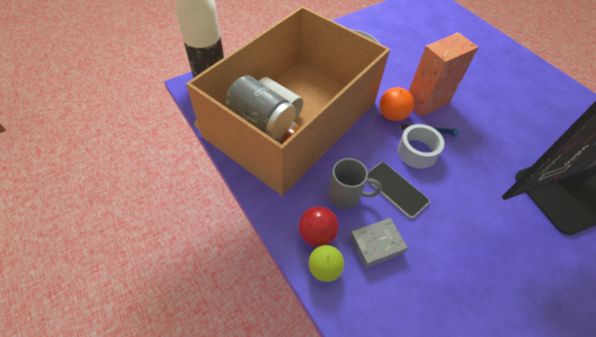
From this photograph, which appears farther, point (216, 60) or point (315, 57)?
point (315, 57)

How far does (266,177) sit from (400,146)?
1.065 ft

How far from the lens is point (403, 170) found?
2.765 feet

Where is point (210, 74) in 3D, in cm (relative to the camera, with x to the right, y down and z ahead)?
(-18.8, -20.2, 77.6)

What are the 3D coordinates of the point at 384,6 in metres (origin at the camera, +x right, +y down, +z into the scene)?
(0.293, -0.551, 1.228)

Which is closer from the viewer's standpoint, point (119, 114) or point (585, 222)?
point (585, 222)

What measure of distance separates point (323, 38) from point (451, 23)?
0.525m

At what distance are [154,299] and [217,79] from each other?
907 millimetres

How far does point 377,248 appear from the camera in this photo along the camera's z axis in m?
0.700

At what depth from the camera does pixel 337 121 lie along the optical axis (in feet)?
2.654

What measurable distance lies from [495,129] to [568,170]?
0.290 meters

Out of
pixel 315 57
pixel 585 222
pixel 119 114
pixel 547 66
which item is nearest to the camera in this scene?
pixel 585 222

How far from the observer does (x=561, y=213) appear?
0.779 m

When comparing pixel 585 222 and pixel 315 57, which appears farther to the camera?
pixel 315 57

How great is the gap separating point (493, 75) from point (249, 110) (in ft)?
2.459

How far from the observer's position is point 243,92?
2.398 feet

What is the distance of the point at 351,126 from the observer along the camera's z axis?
0.915 m

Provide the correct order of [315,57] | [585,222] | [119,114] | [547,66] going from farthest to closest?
[119,114] > [547,66] > [315,57] > [585,222]

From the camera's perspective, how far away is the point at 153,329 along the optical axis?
4.101 ft

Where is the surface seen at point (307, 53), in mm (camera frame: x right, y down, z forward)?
(26, -321, 1004)

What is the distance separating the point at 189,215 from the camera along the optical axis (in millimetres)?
1503

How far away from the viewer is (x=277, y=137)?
760 millimetres

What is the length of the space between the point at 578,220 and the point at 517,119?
29.9cm
